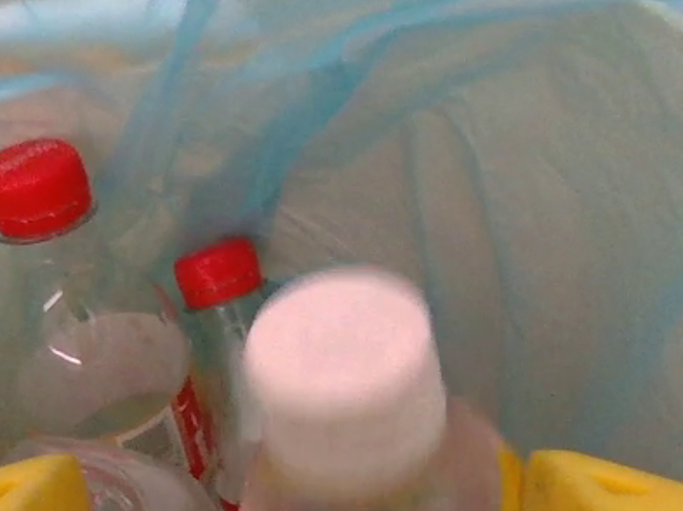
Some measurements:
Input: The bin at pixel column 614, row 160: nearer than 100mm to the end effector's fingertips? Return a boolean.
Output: true
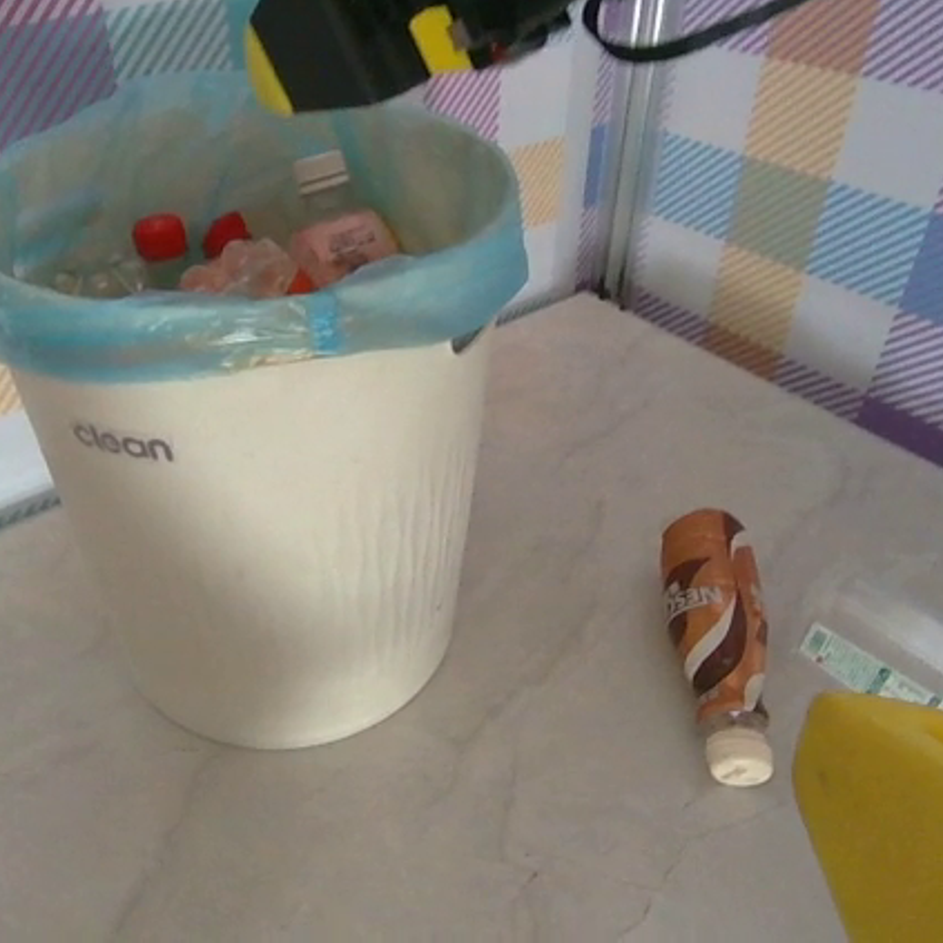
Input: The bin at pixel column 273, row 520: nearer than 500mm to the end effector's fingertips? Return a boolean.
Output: true
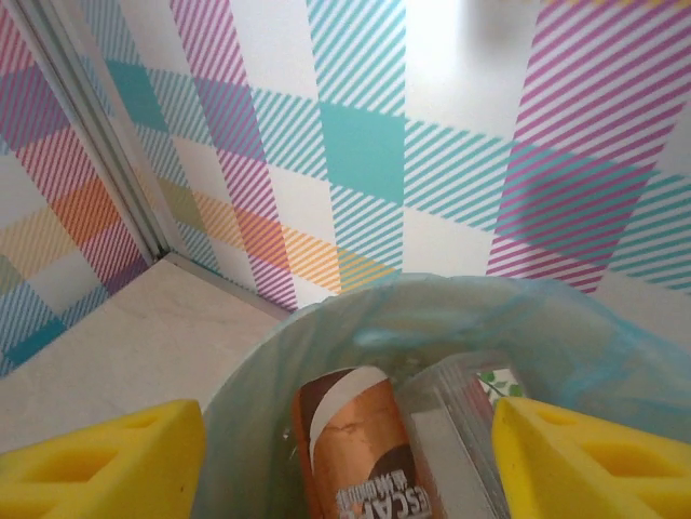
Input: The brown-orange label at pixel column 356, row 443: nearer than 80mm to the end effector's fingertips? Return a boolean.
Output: false
